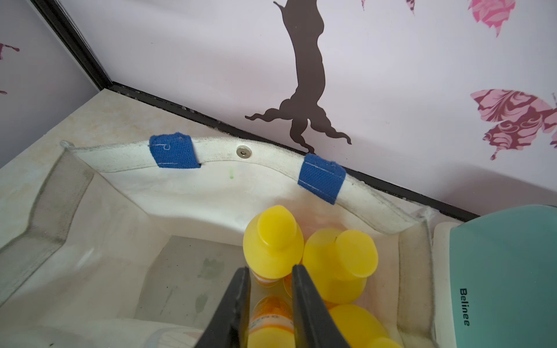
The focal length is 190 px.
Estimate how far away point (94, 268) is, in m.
0.19
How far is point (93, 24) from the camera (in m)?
0.45
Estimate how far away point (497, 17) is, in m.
0.23
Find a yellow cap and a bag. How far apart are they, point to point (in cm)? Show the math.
Yellow cap: pixel (354, 245), depth ≈ 13.1 cm
Bag: pixel (124, 197), depth ≈ 22.6 cm
Offset across the image ≈ 22.6 cm
Depth offset = 22.6 - 13.1 = 9.5 cm
Straight-line distance = √(offset across the image² + depth offset²) = √(22.6² + 9.5²) = 24.5 cm
